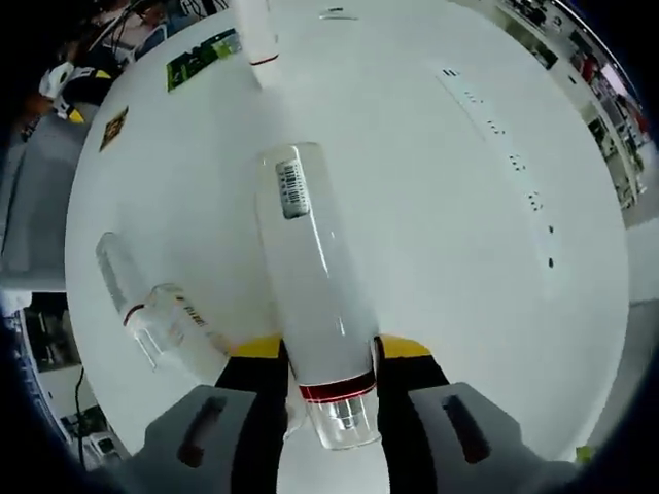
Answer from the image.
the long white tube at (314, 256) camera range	0.092 meters
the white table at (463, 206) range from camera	0.135 meters
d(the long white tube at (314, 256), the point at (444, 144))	0.138 meters
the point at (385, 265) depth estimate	0.129 meters
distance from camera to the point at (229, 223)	0.136 meters
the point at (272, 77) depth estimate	0.150 meters
